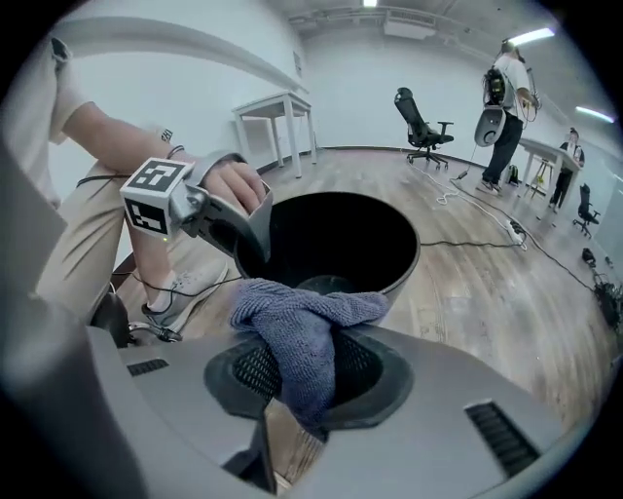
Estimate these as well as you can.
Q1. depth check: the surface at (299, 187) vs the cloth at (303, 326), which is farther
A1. the surface at (299, 187)

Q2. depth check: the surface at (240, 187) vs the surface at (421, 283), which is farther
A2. the surface at (421, 283)

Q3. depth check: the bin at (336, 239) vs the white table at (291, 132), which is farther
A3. the white table

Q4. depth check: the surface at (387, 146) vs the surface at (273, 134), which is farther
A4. the surface at (387, 146)

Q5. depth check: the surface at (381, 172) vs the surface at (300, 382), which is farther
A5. the surface at (381, 172)

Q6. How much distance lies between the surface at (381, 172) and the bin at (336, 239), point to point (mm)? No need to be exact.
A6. 1453 mm

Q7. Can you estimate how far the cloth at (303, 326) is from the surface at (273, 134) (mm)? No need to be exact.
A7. 2448 mm

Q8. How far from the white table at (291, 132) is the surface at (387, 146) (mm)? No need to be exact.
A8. 2859 mm

